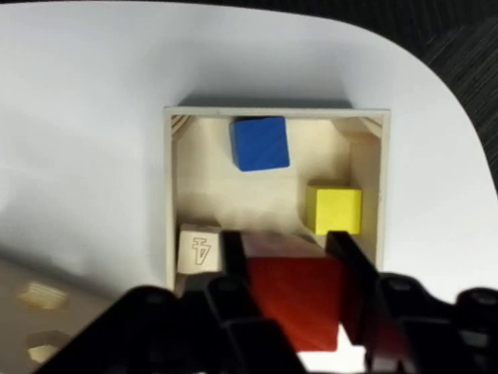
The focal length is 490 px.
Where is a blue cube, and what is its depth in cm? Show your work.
Location: (261, 144)
Edges: (232, 145), (287, 140)
Span in the image = sqrt((287 - 232)**2 + (145 - 140)**2) = 55 px
Actual span ~ 3.3 cm
Distance = focal length * actual span / span in the image = 490 * 3.3 / 55 = 29.4 cm
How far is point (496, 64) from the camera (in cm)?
107.0
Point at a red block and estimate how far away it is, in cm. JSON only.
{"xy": [296, 300], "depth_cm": 14.6}
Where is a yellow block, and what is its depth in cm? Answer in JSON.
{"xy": [336, 211], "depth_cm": 32.7}
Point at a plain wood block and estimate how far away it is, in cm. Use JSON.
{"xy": [199, 251], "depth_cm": 32.6}
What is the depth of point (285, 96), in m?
0.345
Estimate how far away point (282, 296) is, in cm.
14.7
